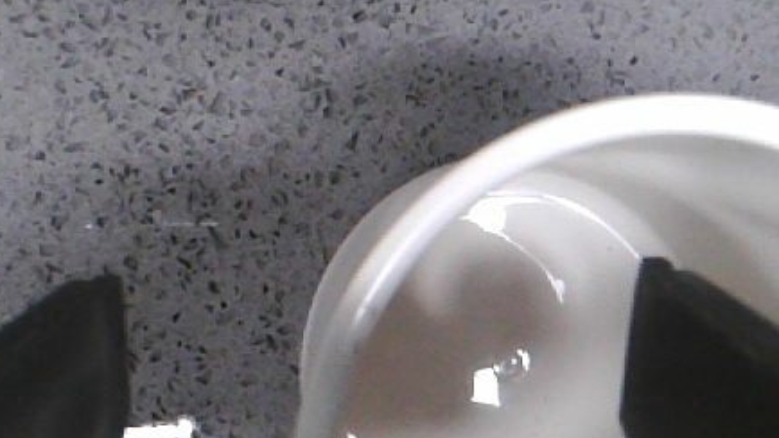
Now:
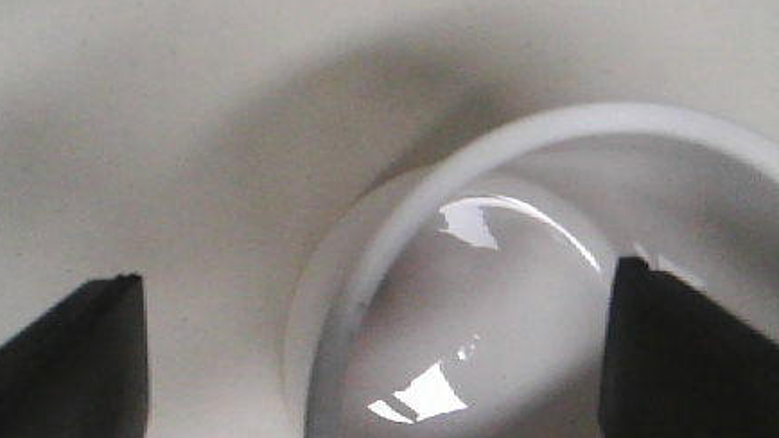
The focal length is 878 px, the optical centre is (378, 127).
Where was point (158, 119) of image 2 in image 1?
out of view
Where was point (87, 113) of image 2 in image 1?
out of view
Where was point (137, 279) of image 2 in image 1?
on the gripper
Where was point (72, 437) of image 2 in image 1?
on the gripper
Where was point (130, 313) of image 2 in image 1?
on the gripper
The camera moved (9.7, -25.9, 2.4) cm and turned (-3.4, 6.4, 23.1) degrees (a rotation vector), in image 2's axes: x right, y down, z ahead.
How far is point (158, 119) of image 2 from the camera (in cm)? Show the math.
In image 1: out of view, so can't triangulate
Estimated depth: about 19.5 cm
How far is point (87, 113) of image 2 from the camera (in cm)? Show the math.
In image 1: out of view, so can't triangulate
Estimated depth: about 19.2 cm
